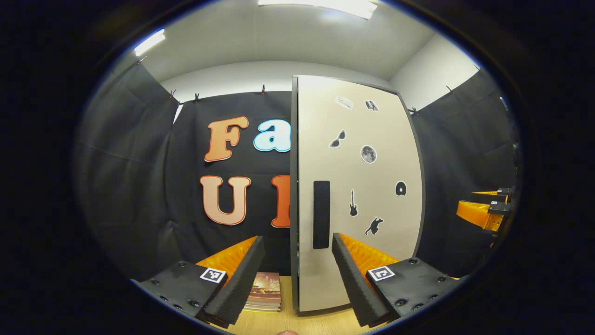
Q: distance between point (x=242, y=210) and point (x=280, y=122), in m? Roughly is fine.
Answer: Around 0.62 m.
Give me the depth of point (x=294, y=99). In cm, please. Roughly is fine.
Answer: Around 38 cm.
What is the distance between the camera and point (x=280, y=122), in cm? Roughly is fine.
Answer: Around 87 cm.
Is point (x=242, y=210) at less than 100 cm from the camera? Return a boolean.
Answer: True
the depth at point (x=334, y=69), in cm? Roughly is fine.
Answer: Around 141 cm.
